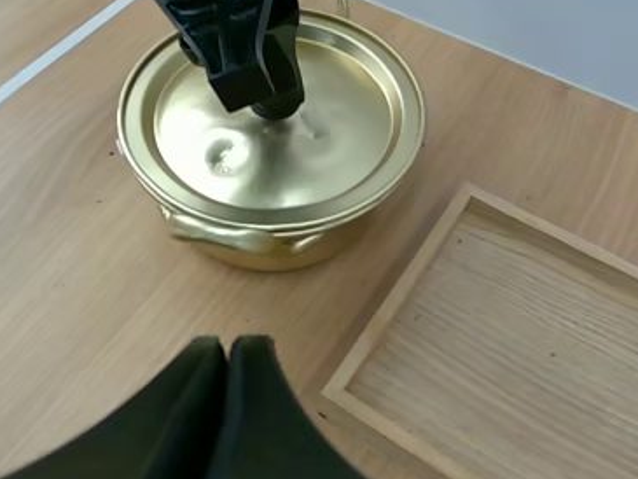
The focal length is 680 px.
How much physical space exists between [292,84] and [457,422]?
18.8 cm

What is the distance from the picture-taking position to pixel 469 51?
0.516 m

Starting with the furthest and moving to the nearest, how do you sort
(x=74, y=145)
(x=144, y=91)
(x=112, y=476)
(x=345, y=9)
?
1. (x=74, y=145)
2. (x=345, y=9)
3. (x=144, y=91)
4. (x=112, y=476)

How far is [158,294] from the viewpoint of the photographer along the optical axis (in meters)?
0.392

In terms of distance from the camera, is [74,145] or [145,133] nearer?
[145,133]

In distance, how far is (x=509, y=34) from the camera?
496 millimetres

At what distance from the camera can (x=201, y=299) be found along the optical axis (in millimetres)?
392

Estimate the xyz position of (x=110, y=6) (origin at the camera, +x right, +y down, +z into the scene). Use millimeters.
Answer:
(-170, -191, 538)

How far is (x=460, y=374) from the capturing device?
1.190 feet

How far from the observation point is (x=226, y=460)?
7.5 cm

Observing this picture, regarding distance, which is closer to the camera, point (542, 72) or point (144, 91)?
point (144, 91)

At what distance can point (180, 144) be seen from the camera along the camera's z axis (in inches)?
14.36

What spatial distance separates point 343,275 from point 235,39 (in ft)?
0.580

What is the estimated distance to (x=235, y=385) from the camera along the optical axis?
9.9cm

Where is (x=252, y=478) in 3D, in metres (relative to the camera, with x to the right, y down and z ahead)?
(-0.007, 0.024, 0.070)

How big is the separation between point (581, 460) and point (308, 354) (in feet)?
0.474

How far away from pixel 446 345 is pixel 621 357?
9.3 centimetres

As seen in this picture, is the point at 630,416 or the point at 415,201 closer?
the point at 630,416

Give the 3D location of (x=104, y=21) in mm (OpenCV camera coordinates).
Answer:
(-172, -174, 527)

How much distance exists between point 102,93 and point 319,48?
0.560 feet

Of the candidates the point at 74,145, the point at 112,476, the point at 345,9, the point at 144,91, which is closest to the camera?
the point at 112,476

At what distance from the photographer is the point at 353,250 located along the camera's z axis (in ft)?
1.354
